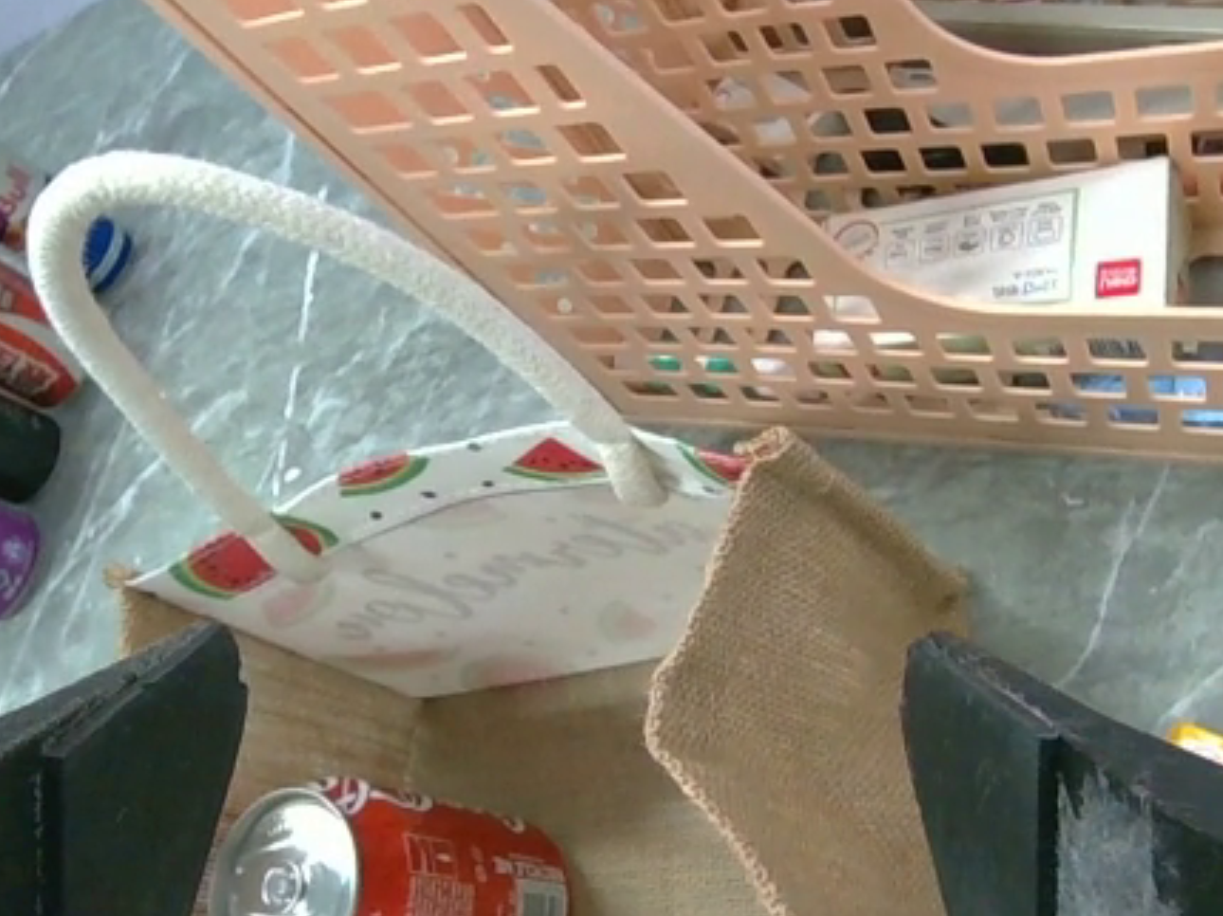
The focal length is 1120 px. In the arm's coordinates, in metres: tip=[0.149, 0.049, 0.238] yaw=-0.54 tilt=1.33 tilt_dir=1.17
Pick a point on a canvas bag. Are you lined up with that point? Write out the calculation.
Canvas bag: pixel (721, 786)
Where the gripper would land, going straight down: (975, 838)
Error right in the image ≈ -0.021 m
Error up in the image ≈ -0.004 m
Image right, in the arm's axes = (cos(yaw), sin(yaw)) = (cos(-0.54), sin(-0.54)) = (0.858, -0.514)
Image up, in the arm's axes = (-sin(yaw), cos(yaw)) = (0.514, 0.858)
Move = error right × image right + error up × image up = -0.021 × (0.858, -0.514) + (-0.004) × (0.514, 0.858) = (-0.020, 0.007) m
Target = tip + move = (0.149, 0.049) + (-0.020, 0.007) = (0.129, 0.056) m
Length of the move = √((-0.020)² + 0.007²) = 0.021 m
Lined up (within 0.02 m)? 0.021 ≥ 0.02, so no
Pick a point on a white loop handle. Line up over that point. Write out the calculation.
White loop handle: pixel (115, 180)
Where the gripper would land, going straight down: (975, 838)
Error right in the image ≈ -0.092 m
Error up in the image ≈ 0.097 m
Image right, in the arm's axes = (cos(yaw), sin(yaw)) = (cos(-0.54), sin(-0.54)) = (0.858, -0.514)
Image up, in the arm's axes = (-sin(yaw), cos(yaw)) = (0.514, 0.858)
Move = error right × image right + error up × image up = -0.092 × (0.858, -0.514) + 0.097 × (0.514, 0.858) = (-0.029, 0.131) m
Target = tip + move = (0.149, 0.049) + (-0.029, 0.131) = (0.120, 0.180) m
Length of the move = √((-0.029)² + 0.131²) = 0.134 m
Lined up to begin with (within 0.02 m)? 0.134 ≥ 0.02, so no
